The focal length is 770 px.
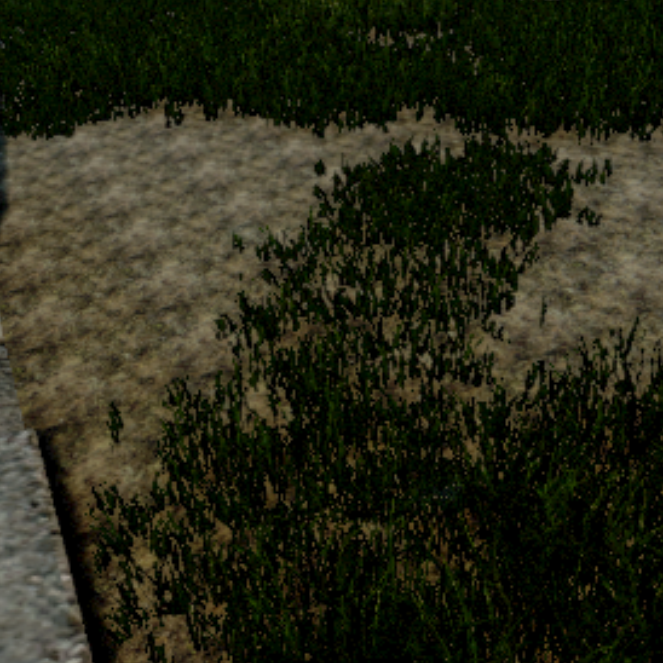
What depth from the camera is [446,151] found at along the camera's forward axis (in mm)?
7622

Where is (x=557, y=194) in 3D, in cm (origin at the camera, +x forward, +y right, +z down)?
(639, 186, -112)

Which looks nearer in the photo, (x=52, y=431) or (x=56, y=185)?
(x=52, y=431)

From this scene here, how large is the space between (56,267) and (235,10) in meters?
9.03

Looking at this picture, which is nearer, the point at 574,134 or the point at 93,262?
the point at 93,262

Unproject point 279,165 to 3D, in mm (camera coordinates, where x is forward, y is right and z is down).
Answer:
(8073, -543, -1722)

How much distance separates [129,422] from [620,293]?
3.45 m

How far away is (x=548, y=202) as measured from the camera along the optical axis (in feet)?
22.2

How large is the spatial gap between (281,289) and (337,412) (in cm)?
141

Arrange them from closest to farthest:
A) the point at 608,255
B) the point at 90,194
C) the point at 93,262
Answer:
the point at 608,255, the point at 93,262, the point at 90,194

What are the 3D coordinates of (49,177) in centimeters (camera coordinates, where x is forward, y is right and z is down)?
(840, -305, -166)

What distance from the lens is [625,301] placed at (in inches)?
211

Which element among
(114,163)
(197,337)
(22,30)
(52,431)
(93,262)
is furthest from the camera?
(22,30)

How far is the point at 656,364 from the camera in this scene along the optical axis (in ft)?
15.6

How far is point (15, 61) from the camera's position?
11383 mm

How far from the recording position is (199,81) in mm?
10078

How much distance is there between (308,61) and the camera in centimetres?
1042

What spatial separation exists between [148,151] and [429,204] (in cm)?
380

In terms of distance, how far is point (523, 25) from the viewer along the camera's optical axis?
10410 mm

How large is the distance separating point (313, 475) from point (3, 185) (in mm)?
6204

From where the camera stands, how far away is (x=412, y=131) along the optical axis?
8.54m

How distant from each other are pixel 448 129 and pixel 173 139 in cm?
319

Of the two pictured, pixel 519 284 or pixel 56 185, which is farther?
pixel 56 185
